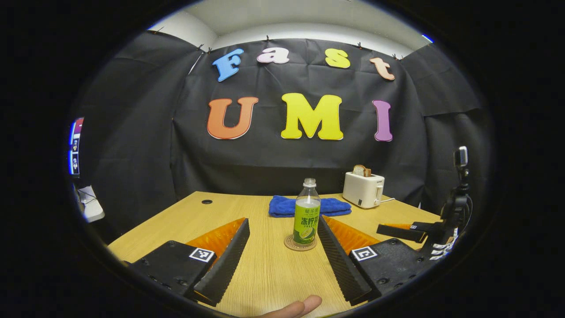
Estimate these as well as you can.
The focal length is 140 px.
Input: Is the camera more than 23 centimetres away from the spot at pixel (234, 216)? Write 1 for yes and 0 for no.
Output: 1
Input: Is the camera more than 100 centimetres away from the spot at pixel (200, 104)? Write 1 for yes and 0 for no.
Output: 0
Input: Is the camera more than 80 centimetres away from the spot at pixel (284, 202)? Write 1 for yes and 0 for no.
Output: 0
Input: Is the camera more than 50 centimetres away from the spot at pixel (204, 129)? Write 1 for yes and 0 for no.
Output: 1
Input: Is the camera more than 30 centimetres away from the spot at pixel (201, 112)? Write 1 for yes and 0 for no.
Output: 1
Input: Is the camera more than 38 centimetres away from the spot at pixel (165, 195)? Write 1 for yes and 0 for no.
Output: 1
